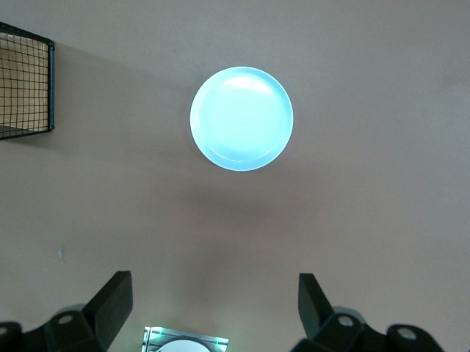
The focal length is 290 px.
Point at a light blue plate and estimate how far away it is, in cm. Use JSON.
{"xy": [242, 116], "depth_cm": 52.5}
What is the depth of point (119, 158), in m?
0.55
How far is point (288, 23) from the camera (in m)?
0.48
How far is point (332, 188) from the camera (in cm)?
56.7
